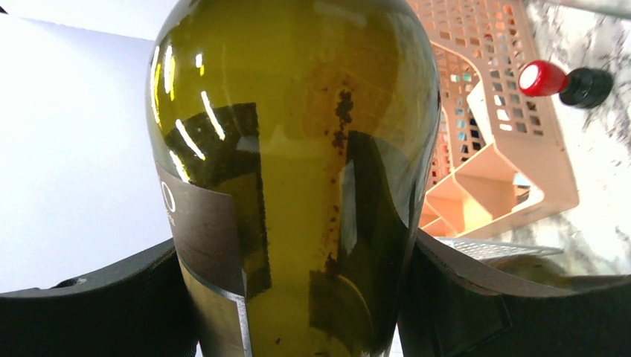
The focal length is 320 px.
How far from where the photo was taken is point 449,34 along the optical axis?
0.41 metres

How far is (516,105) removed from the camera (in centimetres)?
37.5

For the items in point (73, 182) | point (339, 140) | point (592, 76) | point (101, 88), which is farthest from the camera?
point (101, 88)

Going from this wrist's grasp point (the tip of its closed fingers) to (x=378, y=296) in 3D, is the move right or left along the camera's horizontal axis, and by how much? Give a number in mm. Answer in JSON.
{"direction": "right", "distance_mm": 22}

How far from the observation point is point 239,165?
0.06m

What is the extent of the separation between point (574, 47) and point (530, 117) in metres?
0.09

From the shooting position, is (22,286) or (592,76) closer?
(592,76)

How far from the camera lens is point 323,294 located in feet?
0.24

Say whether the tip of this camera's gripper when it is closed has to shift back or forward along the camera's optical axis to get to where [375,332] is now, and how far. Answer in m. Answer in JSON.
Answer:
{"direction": "back", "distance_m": 0.064}

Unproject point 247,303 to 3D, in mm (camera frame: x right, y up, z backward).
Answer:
(-16, -27, -73)

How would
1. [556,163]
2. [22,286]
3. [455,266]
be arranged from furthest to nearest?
[22,286]
[556,163]
[455,266]

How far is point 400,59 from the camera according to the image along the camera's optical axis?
64 mm

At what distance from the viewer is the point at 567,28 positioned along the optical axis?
377mm

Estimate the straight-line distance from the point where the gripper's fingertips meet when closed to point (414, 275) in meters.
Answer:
0.06

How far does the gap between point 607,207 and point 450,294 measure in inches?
12.97

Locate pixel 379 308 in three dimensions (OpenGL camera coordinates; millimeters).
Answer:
(16, -32, -83)

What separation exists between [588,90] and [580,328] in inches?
14.83

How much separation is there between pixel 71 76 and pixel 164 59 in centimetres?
79.7

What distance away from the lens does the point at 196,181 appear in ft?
0.21

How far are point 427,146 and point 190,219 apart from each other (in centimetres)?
5.6

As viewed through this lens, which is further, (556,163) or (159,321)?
(556,163)

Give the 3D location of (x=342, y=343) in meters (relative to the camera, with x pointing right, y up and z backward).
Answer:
(0.006, -0.040, -0.079)

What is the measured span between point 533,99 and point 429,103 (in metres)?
0.40

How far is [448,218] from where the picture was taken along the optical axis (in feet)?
1.59

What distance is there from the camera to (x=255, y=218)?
6.4 cm

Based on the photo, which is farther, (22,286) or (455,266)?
(22,286)

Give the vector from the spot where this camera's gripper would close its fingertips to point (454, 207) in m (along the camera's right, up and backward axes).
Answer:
(0.214, -0.020, -0.342)
